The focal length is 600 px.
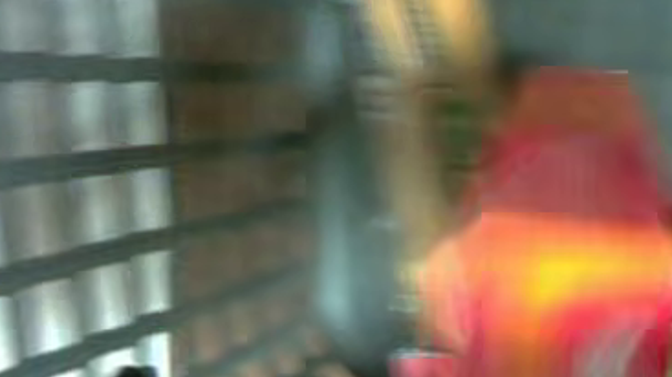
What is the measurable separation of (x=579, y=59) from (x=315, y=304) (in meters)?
0.208

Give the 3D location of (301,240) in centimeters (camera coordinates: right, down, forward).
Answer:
(-1.9, 3.0, 35.3)

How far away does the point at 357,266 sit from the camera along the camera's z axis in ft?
1.156

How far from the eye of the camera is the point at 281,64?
0.331 meters

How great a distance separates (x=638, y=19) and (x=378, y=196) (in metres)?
0.162

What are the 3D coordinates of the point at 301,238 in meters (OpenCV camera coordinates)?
(-0.019, 0.029, 0.353)

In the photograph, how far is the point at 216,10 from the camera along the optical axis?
0.960 ft

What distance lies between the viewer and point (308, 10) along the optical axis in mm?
338

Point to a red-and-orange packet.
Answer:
(572, 339)

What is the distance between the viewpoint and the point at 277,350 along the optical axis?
33.6 centimetres

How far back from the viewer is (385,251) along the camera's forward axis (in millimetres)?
336

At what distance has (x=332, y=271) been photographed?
0.363 meters

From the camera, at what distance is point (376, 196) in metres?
0.333
